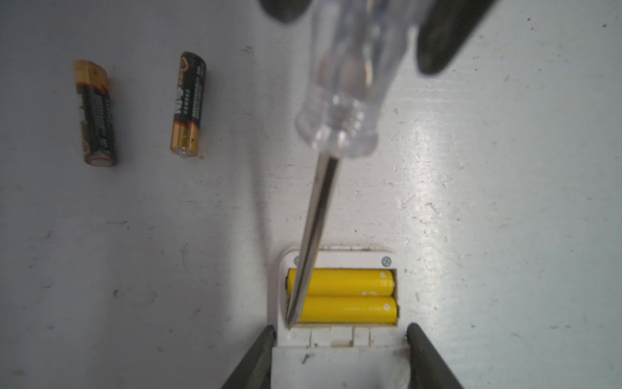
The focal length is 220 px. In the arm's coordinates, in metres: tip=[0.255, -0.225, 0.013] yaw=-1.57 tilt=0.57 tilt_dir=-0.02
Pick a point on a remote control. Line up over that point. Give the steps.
Remote control: at (339, 364)
Spot straight below the gripper: (333, 339)
Gap right in the picture ≈ 0.003 m
Gap up in the picture ≈ -0.003 m
Picture right, in the arm's axes = (cos(yaw), sin(yaw)) = (cos(-1.57), sin(-1.57)) = (0.001, -1.000)
Picture up, in the arm's axes = (-sin(yaw), cos(yaw)) = (1.000, 0.001)
Move = gap right * picture right + gap up * picture up = 0.003 * (0.001, -1.000) + (-0.003) * (1.000, 0.001) = (-0.003, -0.003) m
New position = tip + move = (0.255, -0.225) + (-0.003, -0.003) = (0.252, -0.228) m
Distance to move = sqrt((-0.003)^2 + (-0.003)^2) = 0.004 m
Lined up before the move (within 0.02 m)? 0.004 < 0.02, so yes
